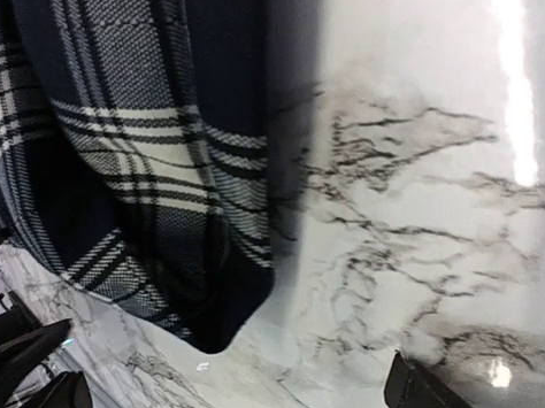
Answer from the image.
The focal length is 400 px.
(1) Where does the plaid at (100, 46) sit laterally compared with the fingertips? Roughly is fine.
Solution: left 3 cm
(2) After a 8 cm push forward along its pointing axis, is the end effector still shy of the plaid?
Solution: no
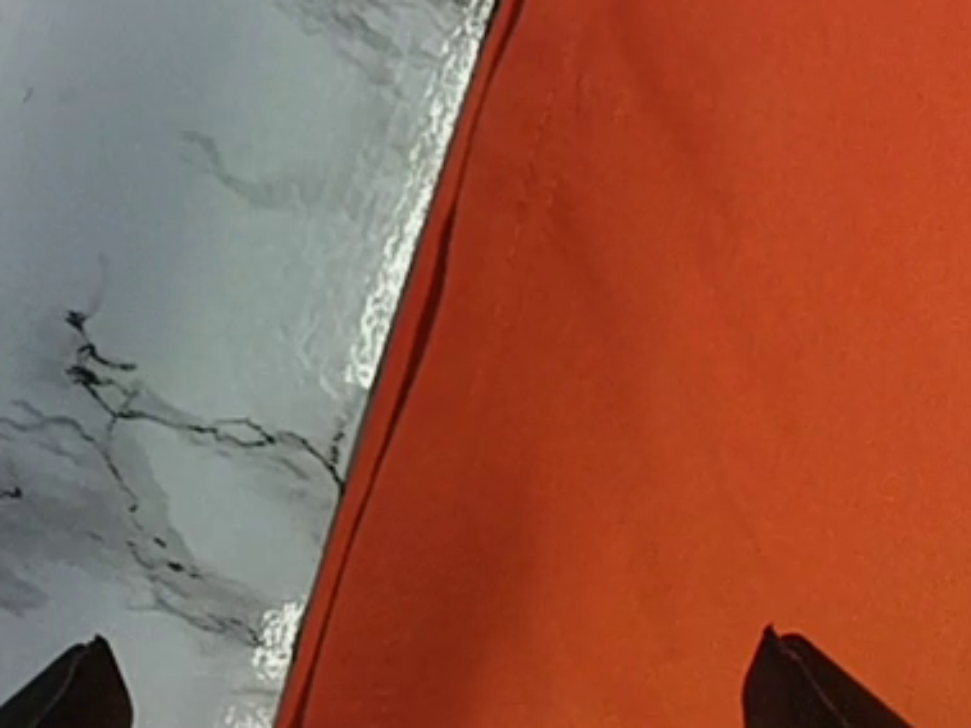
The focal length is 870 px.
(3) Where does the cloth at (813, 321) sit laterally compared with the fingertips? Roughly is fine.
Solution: right 8 cm
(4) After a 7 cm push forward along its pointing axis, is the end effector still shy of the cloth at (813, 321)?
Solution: yes
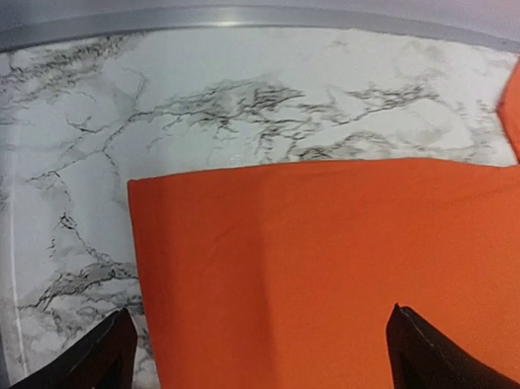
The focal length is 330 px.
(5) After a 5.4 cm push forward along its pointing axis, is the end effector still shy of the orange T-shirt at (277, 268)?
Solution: yes
